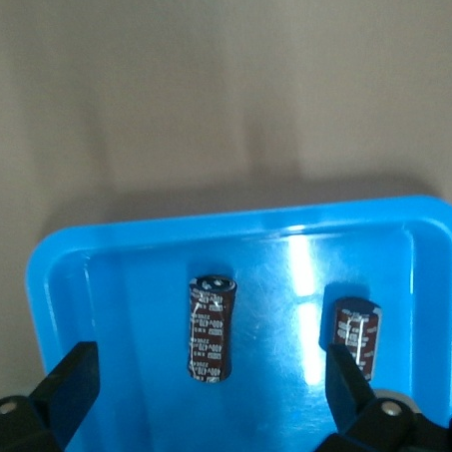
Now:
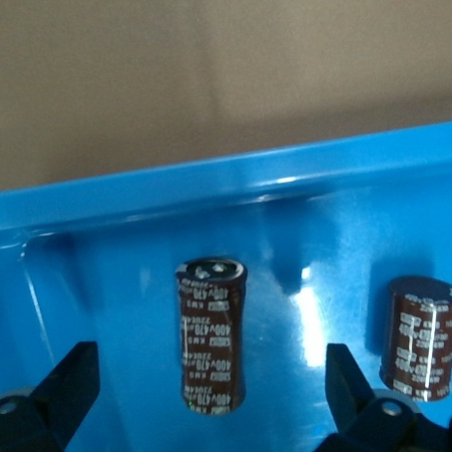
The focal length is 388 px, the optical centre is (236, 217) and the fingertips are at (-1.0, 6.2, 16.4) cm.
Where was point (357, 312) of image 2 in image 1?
[314, 319]
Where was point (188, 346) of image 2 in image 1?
[194, 334]
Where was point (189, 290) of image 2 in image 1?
[197, 296]
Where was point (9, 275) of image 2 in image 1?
[76, 279]
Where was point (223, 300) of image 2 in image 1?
[219, 304]
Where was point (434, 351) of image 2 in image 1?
[360, 349]
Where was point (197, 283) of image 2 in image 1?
[202, 292]
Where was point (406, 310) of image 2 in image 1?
[343, 320]
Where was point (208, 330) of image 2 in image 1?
[208, 323]
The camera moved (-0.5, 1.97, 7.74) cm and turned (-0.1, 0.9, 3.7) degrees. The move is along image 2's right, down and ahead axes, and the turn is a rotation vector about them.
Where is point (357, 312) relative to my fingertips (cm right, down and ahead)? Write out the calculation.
Match in image 1: (314, 319)
Lens distortion: small
Without the rotation = (314, 319) rotated by (0.1, -0.9, -3.7) degrees = (314, 313)
Disparity in x = 314 - 357 = -43 px
Pixels from centre = 314 - 236 = 78 px
Depth = (focal length · move right - pixels from centre · move ahead) / disparity = (388 · (-0.5) - 78 · 7.74) / (-43) = (-194 - 603.72) / (-43) = -797.72 / (-43) = 18.6 cm
Right of the camera = (x - centre x) · depth / focal length = (357 - 236) · 18.6 / 388 = 5.8 cm
Down from the camera = (y - centre y) · depth / focal length = (312 - 217) · 18.6 / 388 = 4.6 cm
From the fingertips = (right, down, depth) - fingertips = (5.8, 4.6, 18.6) - (-1.0, 6.2, 16.4) = (6.8, -1.6, 2.2) cm
Between the fingers? no
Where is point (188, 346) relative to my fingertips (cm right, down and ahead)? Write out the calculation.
Match in image 1: (194, 334)
Lens distortion: small
Without the rotation = (194, 334) rotated by (0.1, -0.9, -3.7) degrees = (195, 336)
Disparity in y = 336 - 346 = -10 px
Pixels from centre = 336 - 217 = 119 px
Depth = (focal length · move down - pixels from centre · move ahead) / disparity = (388 · 1.97 - 119 · 7.74) / (-10) = (764.36 - 921.06) / (-10) = -156.7 / (-10) = 15.7 cm
Right of the camera = (x - centre x) · depth / focal length = (188 - 236) · 15.7 / 388 = -1.9 cm
Down from the camera = (y - centre y) · depth / focal length = (346 - 217) · 15.7 / 388 = 5.2 cm
From the fingertips = (right, down, depth) - fingertips = (-1.9, 5.2, 15.7) - (-1.0, 6.2, 16.4) = (-0.9, -1.0, -0.7) cm
Between the fingers? maybe
